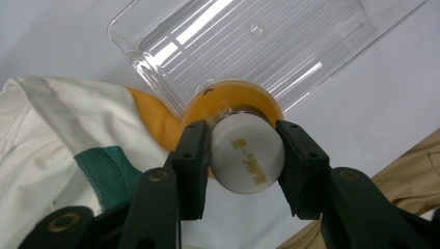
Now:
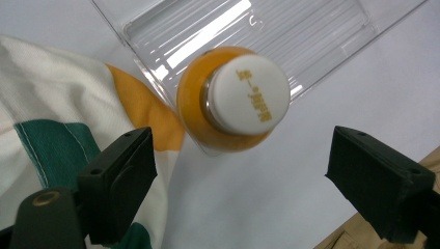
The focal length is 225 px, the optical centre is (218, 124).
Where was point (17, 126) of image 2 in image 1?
[75, 157]
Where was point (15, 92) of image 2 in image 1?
[68, 130]
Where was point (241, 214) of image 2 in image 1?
[246, 196]
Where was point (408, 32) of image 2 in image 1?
[408, 25]
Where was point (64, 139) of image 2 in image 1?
[106, 161]
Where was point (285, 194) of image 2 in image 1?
hidden
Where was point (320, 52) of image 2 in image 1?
[318, 52]
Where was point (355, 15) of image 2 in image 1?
[354, 12]
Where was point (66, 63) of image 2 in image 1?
[98, 95]
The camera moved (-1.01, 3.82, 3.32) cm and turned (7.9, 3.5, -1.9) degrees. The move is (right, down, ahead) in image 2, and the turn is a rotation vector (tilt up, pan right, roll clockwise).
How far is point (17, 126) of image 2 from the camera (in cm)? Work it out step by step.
Match in image 1: (75, 157)
Lens distortion: small
With the camera's turn undone = (75, 157) rotated by (-7.9, -3.5, 1.9) degrees = (49, 186)
Parallax in y = 186 - 126 = 60 px
Pixels from centre = 186 - 124 = 62 px
Depth = (focal length * move down - pixels from centre * move ahead) / parallax = (225 * 3.82 - 62 * 3.32) / 60 = (859.5 - 205.84) / 60 = 653.66 / 60 = 10.9 cm
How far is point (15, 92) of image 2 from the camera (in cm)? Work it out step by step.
Match in image 1: (68, 130)
Lens distortion: small
With the camera's turn undone = (68, 130) rotated by (-7.9, -3.5, 1.9) degrees = (45, 157)
Parallax in y = 157 - 92 = 65 px
Pixels from centre = 157 - 124 = 33 px
Depth = (focal length * move down - pixels from centre * move ahead) / parallax = (225 * 3.82 - 33 * 3.32) / 65 = (859.5 - 109.56) / 65 = 749.94 / 65 = 11.5 cm
